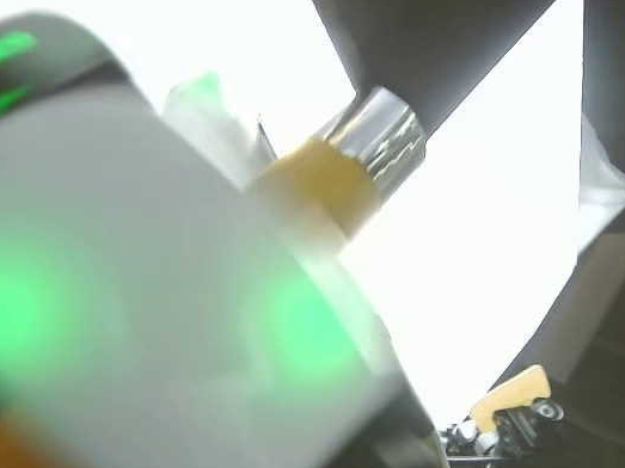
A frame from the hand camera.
Comparing pixel (623, 414) and pixel (522, 441), the smaller distance from the camera belongs to pixel (522, 441).
Comparing pixel (455, 429) and pixel (567, 37), the smaller distance from the camera belongs to pixel (455, 429).
Comparing pixel (507, 334) and pixel (611, 401), the smaller distance from the camera belongs to pixel (507, 334).
From the look of it, pixel (502, 436) is 27 cm from the camera.
Going straight from pixel (623, 414) to pixel (455, 429) covers 207 cm.
